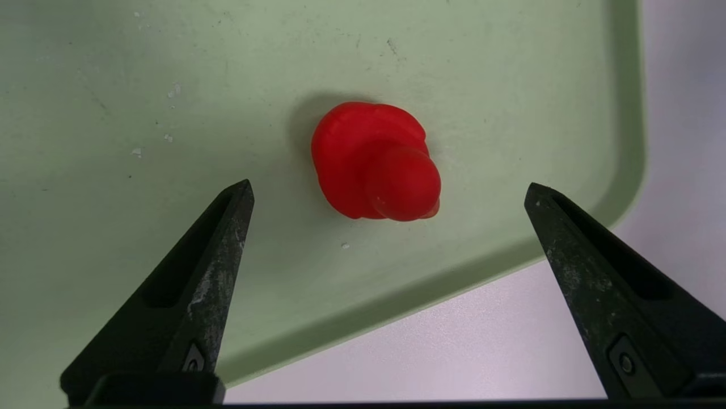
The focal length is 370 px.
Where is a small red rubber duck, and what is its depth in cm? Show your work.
Position in the image: (379, 179)
Endpoints: (312, 157), (434, 164)
Size in pixels = sqrt((434 - 312)^2 + (164 - 157)^2) = 122 px
Real size ≈ 4.4 cm
Distance = focal length * real size / size in pixels = 370 * 4.4 / 122 = 13.3 cm
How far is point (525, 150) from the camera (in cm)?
17.3
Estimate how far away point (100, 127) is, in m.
0.133
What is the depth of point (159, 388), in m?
0.058
